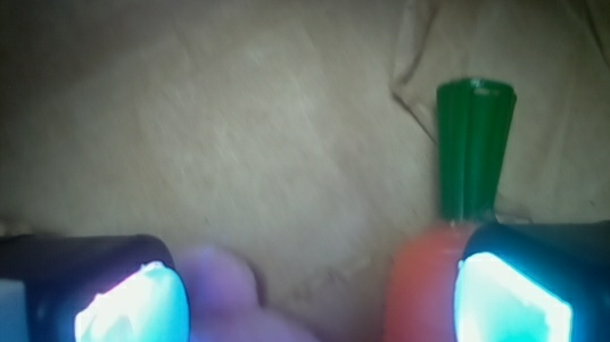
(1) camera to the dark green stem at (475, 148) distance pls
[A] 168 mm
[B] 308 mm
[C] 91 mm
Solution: [C]
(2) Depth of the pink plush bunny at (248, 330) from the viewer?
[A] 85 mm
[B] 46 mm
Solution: [A]
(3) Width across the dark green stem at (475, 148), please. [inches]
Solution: 0.7 in
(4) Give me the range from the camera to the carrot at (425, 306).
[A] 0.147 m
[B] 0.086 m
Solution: [B]
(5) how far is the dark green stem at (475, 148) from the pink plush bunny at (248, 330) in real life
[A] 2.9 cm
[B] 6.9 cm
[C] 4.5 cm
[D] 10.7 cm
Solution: [B]
